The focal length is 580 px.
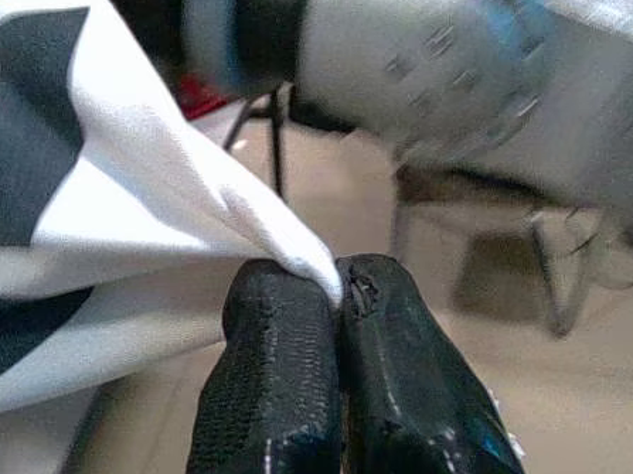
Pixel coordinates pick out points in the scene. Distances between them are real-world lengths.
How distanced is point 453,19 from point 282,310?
9.7 centimetres

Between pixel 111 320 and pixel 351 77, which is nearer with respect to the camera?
pixel 111 320

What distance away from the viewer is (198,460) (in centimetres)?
5.9

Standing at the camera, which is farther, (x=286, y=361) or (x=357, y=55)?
(x=357, y=55)

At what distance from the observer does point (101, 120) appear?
93 millimetres

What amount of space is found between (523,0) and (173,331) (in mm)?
110

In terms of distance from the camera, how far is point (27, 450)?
23.2cm

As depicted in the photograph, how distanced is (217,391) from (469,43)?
10.9cm

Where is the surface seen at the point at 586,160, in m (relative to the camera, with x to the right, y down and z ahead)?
(0.070, -0.020, 0.154)

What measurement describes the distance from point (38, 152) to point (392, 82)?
0.306ft

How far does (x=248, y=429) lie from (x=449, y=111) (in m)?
0.115

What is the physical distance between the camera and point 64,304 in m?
0.100

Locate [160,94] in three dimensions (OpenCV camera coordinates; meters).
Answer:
(-0.025, -0.023, 0.091)

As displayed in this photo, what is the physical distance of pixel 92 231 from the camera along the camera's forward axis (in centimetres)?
9.0

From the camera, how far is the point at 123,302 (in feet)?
0.327

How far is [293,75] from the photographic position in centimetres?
16.9

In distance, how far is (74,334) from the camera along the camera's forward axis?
0.100 metres

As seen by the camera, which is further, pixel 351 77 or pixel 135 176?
pixel 351 77

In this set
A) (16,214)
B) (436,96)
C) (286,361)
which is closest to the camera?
(286,361)

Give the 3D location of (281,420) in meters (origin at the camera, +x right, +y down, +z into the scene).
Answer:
(-0.004, 0.019, 0.058)

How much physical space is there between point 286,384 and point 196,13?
0.129 metres

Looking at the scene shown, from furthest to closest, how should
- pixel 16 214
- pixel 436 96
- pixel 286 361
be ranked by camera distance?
1. pixel 436 96
2. pixel 16 214
3. pixel 286 361

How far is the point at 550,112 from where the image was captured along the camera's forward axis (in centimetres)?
15.1
